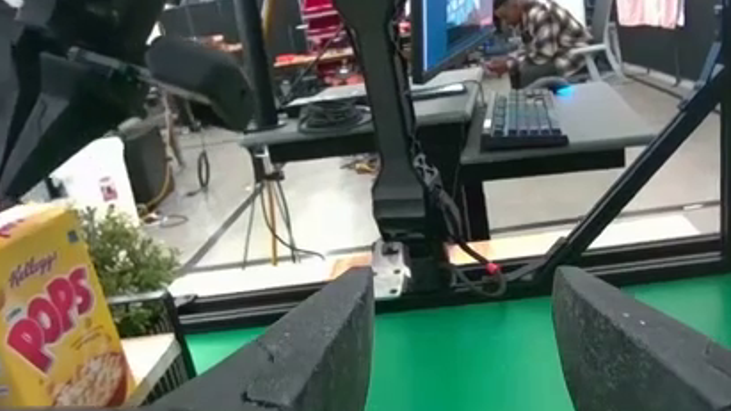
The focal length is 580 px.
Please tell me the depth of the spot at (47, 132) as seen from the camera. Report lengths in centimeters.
roughly 29.7 cm
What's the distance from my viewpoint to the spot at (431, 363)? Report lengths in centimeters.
roughly 57.7 cm
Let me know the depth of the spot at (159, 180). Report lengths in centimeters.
roughly 449.6 cm
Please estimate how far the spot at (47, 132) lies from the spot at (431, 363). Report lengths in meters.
roughly 0.408 m
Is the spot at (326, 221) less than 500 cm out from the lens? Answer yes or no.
yes
